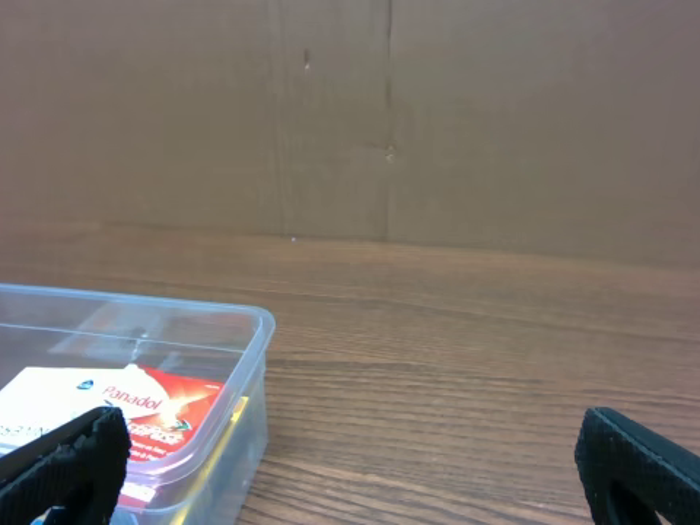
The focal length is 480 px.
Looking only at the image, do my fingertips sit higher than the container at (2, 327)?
no
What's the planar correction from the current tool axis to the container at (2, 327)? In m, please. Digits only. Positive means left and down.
[0.26, 0.12]
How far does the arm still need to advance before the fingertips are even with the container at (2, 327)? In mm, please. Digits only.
225
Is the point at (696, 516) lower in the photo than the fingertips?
yes
